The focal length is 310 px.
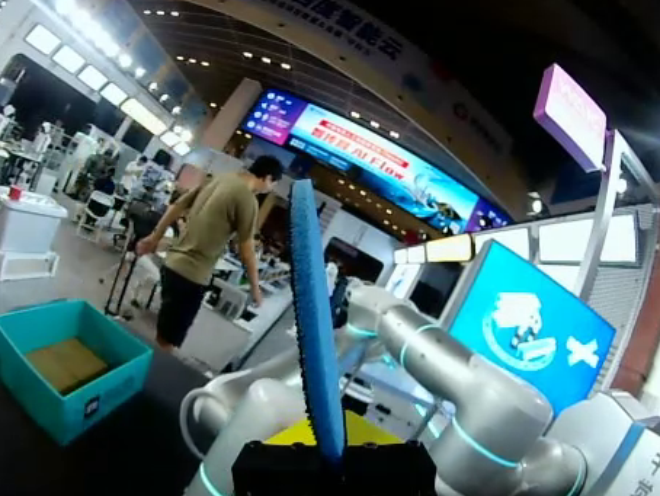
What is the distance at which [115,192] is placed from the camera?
424.3 centimetres

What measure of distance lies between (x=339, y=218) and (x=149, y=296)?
16.428 ft

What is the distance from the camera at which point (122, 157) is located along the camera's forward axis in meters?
4.855

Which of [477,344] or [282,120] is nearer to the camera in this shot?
[477,344]

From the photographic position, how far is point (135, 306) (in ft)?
8.883

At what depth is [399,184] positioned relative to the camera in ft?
22.587

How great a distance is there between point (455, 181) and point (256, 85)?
5.469 meters

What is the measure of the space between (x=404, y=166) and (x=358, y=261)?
8.190ft

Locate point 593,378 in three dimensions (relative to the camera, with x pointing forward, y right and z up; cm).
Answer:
(118.7, 156.8, -69.7)

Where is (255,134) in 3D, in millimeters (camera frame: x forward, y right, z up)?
(7154, -1842, 2860)

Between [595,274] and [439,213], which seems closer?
[595,274]

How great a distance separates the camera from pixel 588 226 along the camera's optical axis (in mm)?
2376

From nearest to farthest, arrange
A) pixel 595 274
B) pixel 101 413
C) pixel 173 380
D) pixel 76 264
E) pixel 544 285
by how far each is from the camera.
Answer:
pixel 101 413 → pixel 173 380 → pixel 544 285 → pixel 595 274 → pixel 76 264

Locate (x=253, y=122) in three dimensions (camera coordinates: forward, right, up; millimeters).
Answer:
(7157, -1901, 3194)

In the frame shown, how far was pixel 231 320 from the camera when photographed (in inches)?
99.22

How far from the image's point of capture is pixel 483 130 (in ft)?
17.636

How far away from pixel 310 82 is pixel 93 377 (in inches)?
275.33

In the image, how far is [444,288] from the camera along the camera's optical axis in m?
6.324

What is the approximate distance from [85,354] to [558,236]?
4118 millimetres

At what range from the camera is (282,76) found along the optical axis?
251.32 inches

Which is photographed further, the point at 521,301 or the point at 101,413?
the point at 521,301

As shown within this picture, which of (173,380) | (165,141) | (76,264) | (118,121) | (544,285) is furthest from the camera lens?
(165,141)

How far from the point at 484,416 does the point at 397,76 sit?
619.2 centimetres
